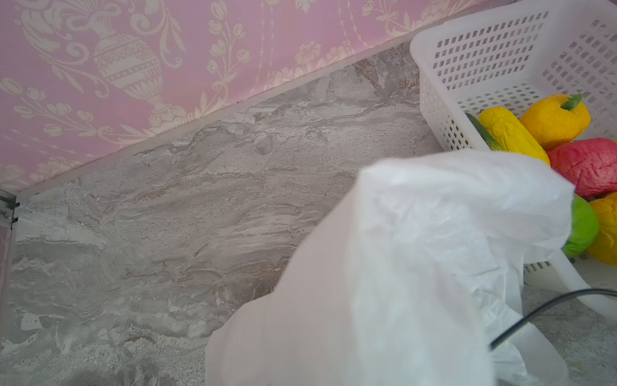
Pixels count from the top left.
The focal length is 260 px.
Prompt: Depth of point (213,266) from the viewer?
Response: That's 13.6 in.

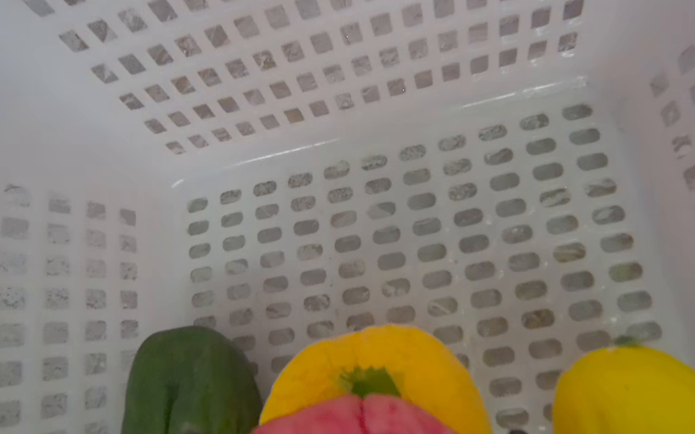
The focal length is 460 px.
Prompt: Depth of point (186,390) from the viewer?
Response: That's 5.9 in.

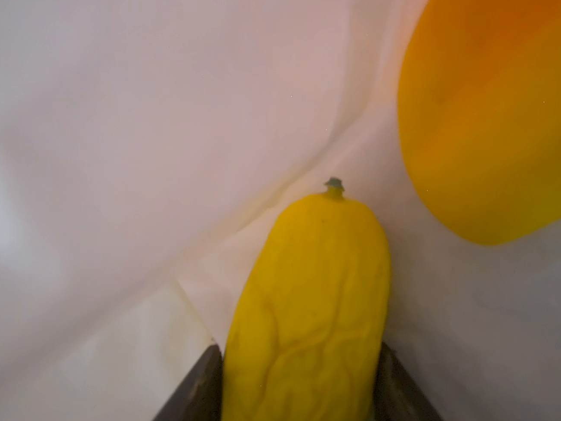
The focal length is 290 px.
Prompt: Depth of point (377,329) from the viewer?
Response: That's 3.2 in.

